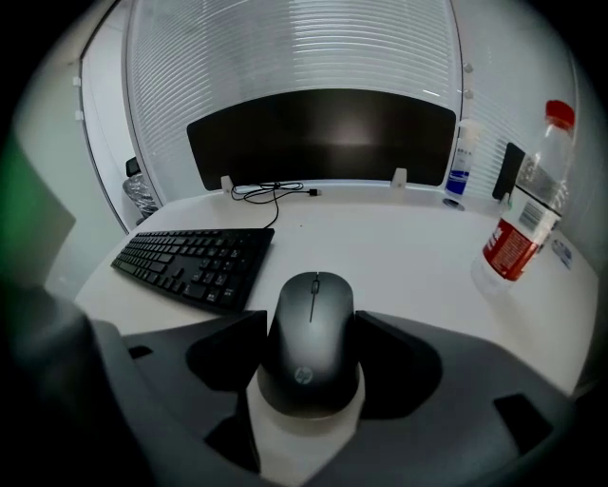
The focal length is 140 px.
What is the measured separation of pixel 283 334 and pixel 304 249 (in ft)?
0.423

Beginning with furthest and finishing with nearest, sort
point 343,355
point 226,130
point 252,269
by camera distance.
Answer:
point 226,130 → point 252,269 → point 343,355

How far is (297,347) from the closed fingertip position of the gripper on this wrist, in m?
0.035

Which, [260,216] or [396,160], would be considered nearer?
[260,216]

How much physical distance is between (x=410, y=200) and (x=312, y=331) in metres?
0.378

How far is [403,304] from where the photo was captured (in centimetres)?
12.4

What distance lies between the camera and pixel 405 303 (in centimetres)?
12.4

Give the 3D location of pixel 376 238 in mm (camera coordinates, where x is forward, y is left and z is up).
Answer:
(207, -106, 7)

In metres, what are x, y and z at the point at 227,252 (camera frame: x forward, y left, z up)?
(0.174, 0.104, -0.013)

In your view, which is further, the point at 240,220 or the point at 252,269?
the point at 240,220

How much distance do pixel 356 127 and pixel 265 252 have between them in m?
0.364

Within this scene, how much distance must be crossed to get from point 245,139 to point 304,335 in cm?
45.7

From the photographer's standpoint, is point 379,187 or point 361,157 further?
point 379,187

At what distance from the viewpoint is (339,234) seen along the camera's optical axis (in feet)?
0.723

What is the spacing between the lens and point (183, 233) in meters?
0.218

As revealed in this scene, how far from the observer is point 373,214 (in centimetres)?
26.0

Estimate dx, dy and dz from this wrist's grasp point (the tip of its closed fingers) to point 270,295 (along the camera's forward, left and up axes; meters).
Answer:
(0.041, 0.033, -0.004)

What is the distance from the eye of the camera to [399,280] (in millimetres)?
147

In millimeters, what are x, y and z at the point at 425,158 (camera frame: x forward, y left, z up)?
(301, -333, 239)

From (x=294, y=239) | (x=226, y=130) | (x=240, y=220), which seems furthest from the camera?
(x=226, y=130)

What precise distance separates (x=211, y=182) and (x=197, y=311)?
0.462 metres

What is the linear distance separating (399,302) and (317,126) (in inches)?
15.68

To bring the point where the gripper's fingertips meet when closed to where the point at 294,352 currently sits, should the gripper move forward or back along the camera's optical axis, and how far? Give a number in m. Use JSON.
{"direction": "back", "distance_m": 0.037}

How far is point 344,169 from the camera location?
366 millimetres

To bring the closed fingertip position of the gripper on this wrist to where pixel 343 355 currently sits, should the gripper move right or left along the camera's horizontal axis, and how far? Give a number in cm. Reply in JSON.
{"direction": "right", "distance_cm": 2.8}

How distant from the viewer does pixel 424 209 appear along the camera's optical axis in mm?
268

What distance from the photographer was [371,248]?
19.1 cm
